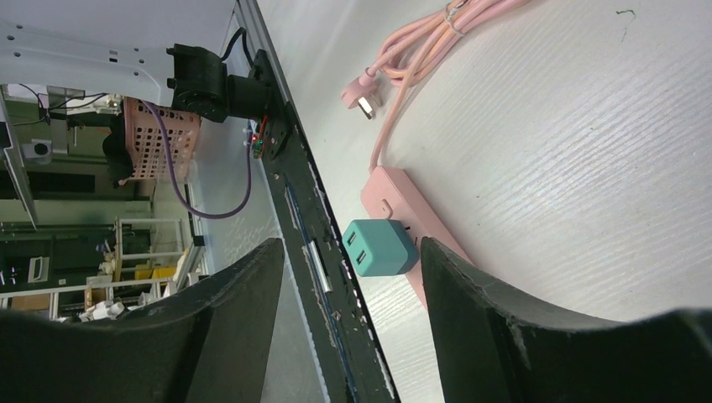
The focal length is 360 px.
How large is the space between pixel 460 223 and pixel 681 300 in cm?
13.6

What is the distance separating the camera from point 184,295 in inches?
3.47

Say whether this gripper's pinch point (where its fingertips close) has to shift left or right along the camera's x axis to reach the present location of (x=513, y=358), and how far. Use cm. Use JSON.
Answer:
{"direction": "right", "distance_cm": 2.9}

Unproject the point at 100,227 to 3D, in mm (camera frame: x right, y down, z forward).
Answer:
(-3359, 321, 4765)

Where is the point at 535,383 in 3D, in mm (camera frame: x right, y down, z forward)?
(29, 29, 58)

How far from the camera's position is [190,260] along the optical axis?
0.924 metres

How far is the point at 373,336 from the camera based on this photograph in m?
0.369

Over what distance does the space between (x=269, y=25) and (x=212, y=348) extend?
0.621 meters

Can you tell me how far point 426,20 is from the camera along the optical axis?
0.297 metres

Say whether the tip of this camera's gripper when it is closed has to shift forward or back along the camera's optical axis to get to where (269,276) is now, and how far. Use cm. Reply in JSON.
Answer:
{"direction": "back", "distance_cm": 2.4}

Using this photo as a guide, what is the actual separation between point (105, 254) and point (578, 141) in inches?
214.96

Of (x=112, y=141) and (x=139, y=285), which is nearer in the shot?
(x=112, y=141)

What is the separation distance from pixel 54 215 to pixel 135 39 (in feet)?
16.995

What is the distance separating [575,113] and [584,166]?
33 millimetres

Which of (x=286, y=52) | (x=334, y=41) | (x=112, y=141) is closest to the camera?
(x=334, y=41)

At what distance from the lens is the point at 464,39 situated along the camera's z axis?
0.283m

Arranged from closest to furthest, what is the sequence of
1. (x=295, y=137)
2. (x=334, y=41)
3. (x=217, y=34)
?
(x=334, y=41) → (x=295, y=137) → (x=217, y=34)

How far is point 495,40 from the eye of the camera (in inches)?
10.31

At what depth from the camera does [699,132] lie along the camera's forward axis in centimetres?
17.3

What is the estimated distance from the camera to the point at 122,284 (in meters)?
3.680

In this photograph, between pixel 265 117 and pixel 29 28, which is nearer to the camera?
pixel 29 28

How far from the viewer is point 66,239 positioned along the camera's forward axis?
4504mm

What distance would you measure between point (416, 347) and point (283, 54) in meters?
0.456

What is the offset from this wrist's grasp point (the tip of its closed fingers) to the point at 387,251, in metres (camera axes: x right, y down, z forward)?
(0.026, 0.019, 0.114)

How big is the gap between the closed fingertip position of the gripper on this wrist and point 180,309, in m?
0.081

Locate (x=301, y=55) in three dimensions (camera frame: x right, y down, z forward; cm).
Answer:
(-7.4, -20.5, 50.6)

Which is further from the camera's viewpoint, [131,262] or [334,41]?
[131,262]
